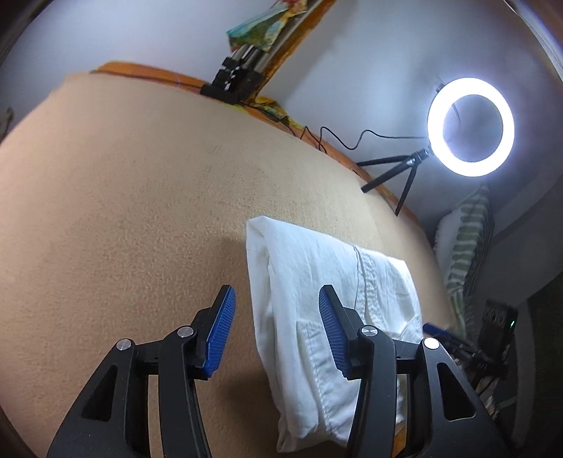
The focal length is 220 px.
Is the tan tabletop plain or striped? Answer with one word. Plain
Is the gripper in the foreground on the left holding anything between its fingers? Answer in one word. No
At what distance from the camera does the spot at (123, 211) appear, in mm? about 139 millimeters
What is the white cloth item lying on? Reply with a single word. Table
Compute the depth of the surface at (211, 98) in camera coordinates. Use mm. about 309 millimeters
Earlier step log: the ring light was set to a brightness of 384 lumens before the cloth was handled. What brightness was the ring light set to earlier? The ring light was set to 384 lumens.
